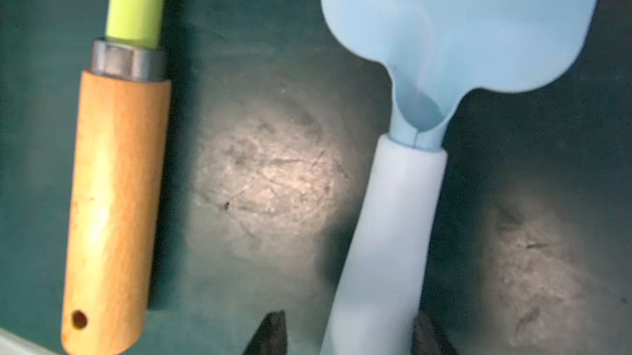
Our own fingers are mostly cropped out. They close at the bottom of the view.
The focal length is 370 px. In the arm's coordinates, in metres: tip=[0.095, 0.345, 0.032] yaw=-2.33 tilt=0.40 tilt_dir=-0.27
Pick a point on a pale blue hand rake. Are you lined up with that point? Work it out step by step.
Pale blue hand rake: at (459, 4)
Where the gripper would land: (340, 345)
Gap right in the image ≈ 0.028 m
Gap up in the image ≈ 0.081 m
Image right, in the arm's axes = (cos(yaw), sin(yaw)) = (cos(-2.33), sin(-2.33)) = (-0.688, -0.725)
Image up, in the arm's axes = (-sin(yaw), cos(yaw)) = (0.725, -0.688)
Move = gap right × image right + gap up × image up = 0.028 × (-0.688, -0.725) + 0.081 × (0.725, -0.688) = (0.039, -0.076) m
Target = tip + move = (0.095, 0.345) + (0.039, -0.076) = (0.134, 0.269) m
Length of the move = √(0.039² + (-0.076)²) = 0.085 m
Lined up (within 0.02 m)? 0.085 ≥ 0.02, so no
